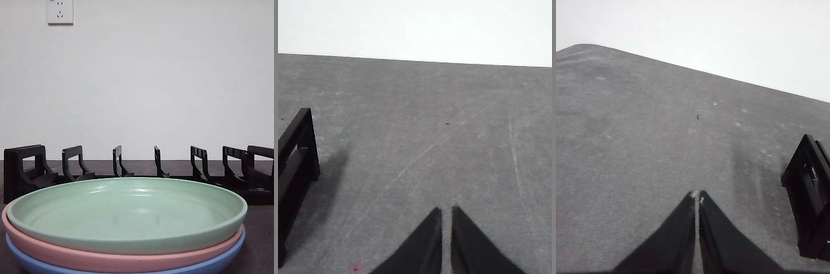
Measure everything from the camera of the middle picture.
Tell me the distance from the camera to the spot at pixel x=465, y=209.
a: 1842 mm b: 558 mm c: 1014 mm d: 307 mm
d
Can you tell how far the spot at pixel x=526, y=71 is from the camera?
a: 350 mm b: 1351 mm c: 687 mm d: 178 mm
c
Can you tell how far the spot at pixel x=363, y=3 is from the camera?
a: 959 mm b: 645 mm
b
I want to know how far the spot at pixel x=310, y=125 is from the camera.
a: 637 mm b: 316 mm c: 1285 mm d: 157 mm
b
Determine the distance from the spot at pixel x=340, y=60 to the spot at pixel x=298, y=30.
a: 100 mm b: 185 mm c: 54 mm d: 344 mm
a
